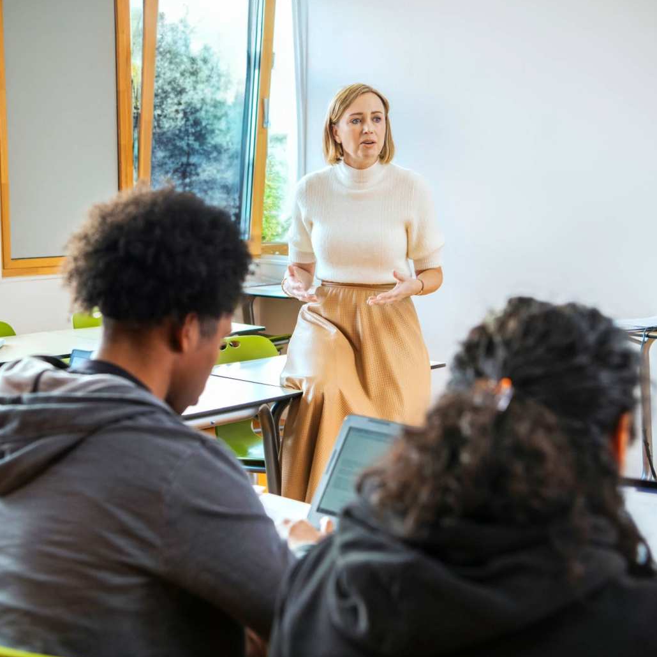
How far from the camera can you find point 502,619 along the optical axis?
749mm

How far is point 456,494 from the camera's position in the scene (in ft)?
2.49

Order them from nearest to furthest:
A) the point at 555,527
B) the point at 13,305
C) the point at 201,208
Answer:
the point at 555,527, the point at 201,208, the point at 13,305

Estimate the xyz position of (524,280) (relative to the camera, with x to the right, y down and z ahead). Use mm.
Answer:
(1104, -271, 4908)

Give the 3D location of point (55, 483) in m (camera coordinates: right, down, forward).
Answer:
(-0.36, 0.20, 1.15)

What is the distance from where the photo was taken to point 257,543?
113 cm

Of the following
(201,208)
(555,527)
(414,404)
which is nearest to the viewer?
(555,527)

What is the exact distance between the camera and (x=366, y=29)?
18.2ft

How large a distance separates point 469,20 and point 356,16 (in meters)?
0.90

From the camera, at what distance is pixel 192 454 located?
3.75ft

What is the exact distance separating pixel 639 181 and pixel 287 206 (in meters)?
2.59

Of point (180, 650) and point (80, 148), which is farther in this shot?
point (80, 148)

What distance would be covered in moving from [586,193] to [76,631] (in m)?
4.01

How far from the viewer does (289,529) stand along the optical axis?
1.51m

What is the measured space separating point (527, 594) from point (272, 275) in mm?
5407

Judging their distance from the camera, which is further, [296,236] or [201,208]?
[296,236]

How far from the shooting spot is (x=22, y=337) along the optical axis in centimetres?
389

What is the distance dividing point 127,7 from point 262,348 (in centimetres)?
230

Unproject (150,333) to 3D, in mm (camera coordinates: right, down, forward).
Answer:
(-267, 7, 1303)

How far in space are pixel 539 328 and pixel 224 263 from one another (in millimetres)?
590

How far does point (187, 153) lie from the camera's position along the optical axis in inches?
216

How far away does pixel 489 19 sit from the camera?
4.90 m

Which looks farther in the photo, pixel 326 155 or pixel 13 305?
pixel 13 305
